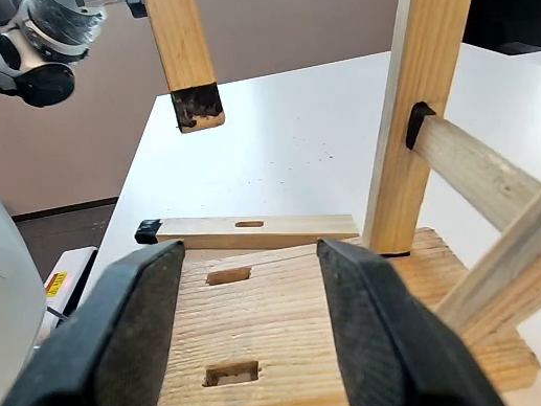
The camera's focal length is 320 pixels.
what is distance of the surface at (270, 295) to the camera
=> 244 millimeters
Tell me how far into the scene the surface at (386, 231) sits, measured from the camera.
=> 246 millimeters
How far is the surface at (486, 307) from the surface at (392, 238)?
=> 108 millimeters
I'm checking: the surface at (156, 201) further than 1000 millimeters from the camera? Yes or no?
=> No
How far apart are the surface at (156, 201) and the surface at (270, 295) in real space, point to point?
=> 256 millimeters
